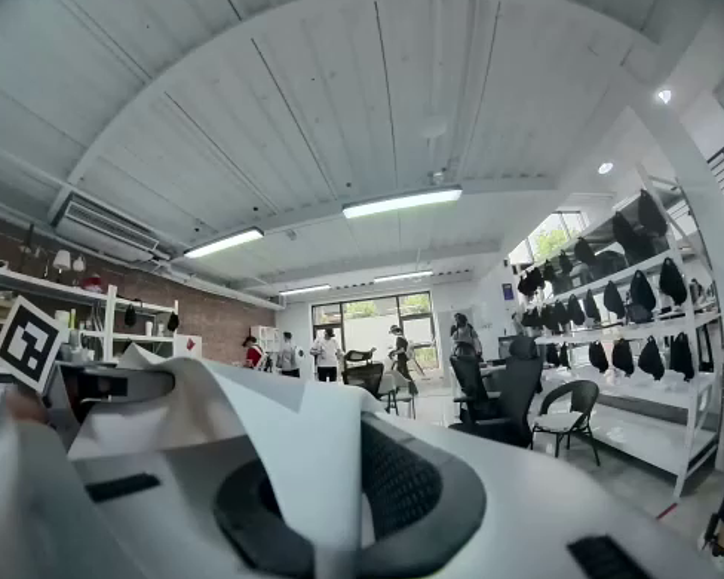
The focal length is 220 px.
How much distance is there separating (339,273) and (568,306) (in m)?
3.609

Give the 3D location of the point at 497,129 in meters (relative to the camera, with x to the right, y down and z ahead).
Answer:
(1.213, -1.456, 1.615)

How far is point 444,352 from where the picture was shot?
4786 millimetres

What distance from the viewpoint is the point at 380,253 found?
4.129 m

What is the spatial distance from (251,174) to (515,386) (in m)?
2.972

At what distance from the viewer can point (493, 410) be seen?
158.9 cm

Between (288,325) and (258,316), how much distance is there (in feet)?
3.179

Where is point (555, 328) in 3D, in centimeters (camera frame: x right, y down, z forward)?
(199.9, 37.5, 186.0)

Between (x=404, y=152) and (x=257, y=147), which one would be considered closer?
(x=257, y=147)

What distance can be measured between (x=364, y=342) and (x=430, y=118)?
4428mm

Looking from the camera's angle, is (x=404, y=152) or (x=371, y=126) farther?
(x=404, y=152)

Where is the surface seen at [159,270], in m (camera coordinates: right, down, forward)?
(-3.194, -0.344, 2.823)

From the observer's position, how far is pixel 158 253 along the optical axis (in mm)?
2590

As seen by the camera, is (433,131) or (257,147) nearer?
(433,131)

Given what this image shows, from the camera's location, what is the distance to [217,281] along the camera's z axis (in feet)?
14.351

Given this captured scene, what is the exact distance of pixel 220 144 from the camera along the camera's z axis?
154.8cm

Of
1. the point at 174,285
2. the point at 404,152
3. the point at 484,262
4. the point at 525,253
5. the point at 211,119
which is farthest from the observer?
the point at 525,253

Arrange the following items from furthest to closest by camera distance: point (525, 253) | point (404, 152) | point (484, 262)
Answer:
point (525, 253) > point (484, 262) > point (404, 152)

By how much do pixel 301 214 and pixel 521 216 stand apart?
320.4cm

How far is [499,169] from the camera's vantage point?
6.928 ft

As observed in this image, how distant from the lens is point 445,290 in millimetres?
5167

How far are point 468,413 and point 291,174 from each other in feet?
9.212

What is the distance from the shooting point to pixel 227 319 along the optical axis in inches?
178.42
